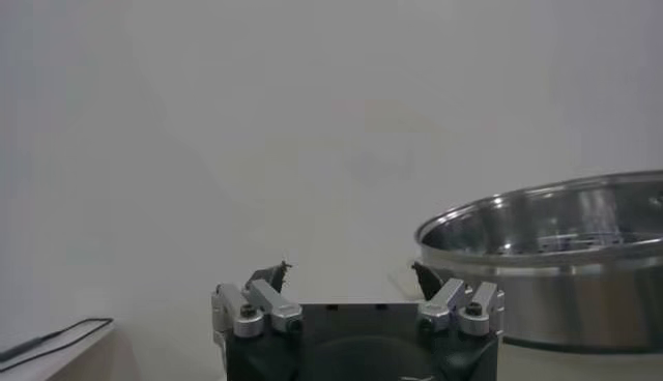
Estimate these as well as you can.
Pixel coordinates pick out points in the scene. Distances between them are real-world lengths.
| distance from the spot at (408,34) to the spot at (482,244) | 38.3 cm. |
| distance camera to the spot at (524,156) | 63.9 cm. |
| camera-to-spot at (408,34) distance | 60.0 cm. |
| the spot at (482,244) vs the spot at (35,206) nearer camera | The spot at (482,244). |
